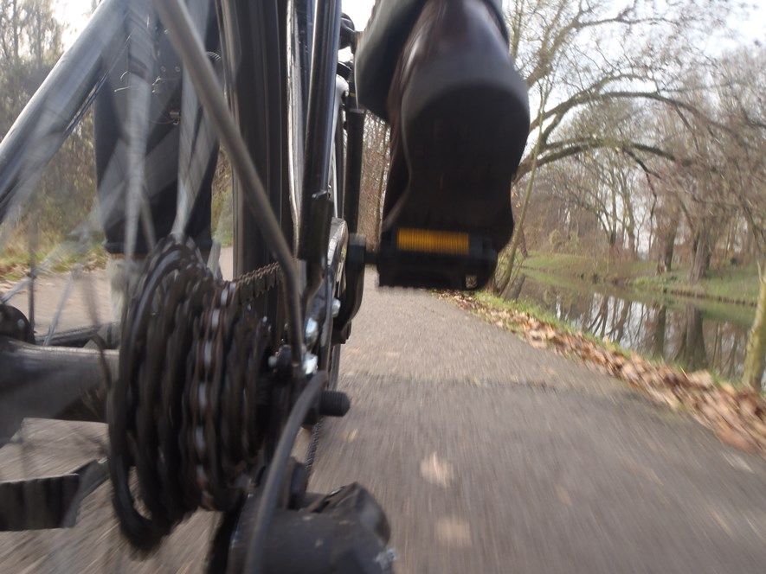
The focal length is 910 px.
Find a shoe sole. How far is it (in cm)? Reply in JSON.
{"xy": [462, 147], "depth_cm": 74.4}
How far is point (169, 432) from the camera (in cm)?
68.6
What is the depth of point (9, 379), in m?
0.721
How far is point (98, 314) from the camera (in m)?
0.805
